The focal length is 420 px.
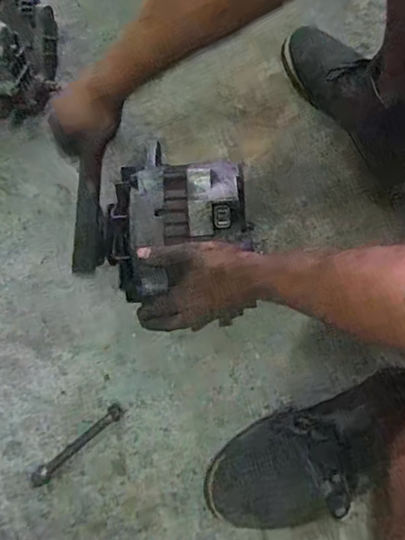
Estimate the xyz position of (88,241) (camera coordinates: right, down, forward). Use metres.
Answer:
(-0.138, -0.040, 0.515)

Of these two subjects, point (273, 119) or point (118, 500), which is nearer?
point (118, 500)

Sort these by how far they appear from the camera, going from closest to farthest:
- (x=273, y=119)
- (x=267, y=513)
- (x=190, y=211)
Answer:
1. (x=190, y=211)
2. (x=267, y=513)
3. (x=273, y=119)

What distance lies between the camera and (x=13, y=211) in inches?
26.07

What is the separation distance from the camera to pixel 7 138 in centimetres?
68.3

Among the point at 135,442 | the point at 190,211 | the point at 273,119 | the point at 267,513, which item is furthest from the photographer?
the point at 273,119

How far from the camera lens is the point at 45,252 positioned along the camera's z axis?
649 mm

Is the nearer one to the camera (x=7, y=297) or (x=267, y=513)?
(x=267, y=513)

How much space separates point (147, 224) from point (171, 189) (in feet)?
0.16

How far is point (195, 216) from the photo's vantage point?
0.47m

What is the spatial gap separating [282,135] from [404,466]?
52.5cm

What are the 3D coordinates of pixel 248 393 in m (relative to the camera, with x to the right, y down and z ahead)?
(0.061, 0.157, 0.611)

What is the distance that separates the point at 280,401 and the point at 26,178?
506 millimetres

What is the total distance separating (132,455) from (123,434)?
0.089ft

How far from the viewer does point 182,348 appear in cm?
62.5

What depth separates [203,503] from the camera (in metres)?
0.59

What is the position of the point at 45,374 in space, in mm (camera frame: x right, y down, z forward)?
(-218, 134, 621)

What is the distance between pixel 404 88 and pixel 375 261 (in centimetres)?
36.9

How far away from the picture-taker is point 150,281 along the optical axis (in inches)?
19.22

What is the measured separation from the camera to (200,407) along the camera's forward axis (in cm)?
61.0

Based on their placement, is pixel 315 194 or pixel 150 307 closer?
pixel 150 307

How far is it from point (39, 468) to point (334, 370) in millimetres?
403

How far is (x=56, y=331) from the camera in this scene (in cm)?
62.8
